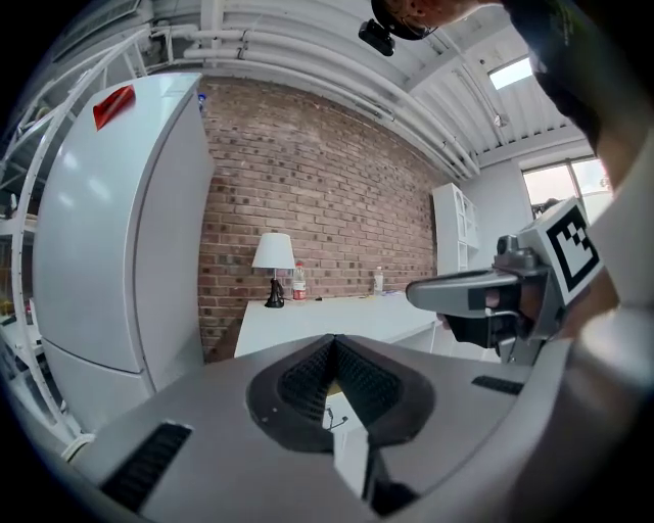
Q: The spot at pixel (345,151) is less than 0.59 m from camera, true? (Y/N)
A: N.
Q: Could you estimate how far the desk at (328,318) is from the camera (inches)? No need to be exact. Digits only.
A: 23
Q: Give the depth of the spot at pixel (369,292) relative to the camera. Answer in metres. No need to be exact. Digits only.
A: 1.15
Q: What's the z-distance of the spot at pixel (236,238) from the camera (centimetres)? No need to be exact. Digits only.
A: 78
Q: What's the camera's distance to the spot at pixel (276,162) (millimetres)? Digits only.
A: 869
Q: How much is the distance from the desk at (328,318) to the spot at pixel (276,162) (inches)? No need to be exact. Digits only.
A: 38
